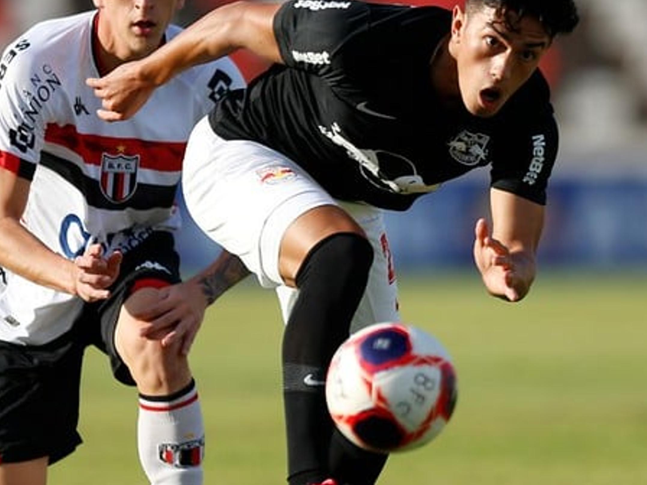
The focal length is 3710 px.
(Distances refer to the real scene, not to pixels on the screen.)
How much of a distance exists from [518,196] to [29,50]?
6.21ft

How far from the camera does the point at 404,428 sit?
989 centimetres

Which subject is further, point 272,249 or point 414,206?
point 414,206

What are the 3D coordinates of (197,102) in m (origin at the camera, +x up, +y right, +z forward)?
(0.48, -0.43, 12.78)

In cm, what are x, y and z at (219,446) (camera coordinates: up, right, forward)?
(-119, -61, 2161)

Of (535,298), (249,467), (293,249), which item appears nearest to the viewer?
(293,249)

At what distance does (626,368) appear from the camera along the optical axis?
30089mm

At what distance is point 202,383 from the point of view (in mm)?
28450

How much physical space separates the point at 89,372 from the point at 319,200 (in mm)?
20811

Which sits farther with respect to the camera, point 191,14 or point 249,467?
point 191,14

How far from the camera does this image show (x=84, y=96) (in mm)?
12316

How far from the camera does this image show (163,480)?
1189 cm

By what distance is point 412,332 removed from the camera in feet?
33.5

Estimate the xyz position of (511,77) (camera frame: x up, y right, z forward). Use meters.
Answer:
(0.47, 0.53, 10.55)

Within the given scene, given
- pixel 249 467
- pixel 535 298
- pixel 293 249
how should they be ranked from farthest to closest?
pixel 535 298 > pixel 249 467 > pixel 293 249

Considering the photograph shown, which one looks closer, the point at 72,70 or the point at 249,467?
the point at 72,70

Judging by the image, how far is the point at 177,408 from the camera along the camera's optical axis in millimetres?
11826

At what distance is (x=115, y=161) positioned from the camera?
487 inches

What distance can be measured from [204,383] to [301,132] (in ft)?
54.7

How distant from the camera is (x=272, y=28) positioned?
11.1 metres

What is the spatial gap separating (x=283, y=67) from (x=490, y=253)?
5.39 feet

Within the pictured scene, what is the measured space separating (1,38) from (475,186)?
31.7ft

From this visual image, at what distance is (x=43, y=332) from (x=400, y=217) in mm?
36145
